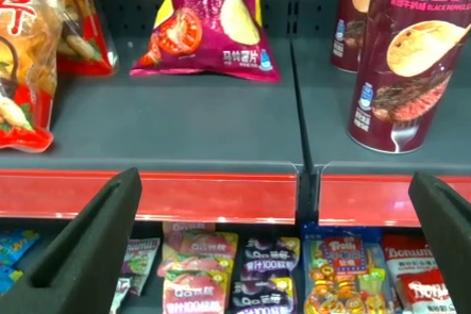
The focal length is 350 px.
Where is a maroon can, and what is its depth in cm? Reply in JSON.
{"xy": [418, 28], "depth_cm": 22.3}
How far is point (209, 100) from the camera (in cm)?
32.2
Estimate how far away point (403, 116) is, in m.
0.262
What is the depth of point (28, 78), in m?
0.263
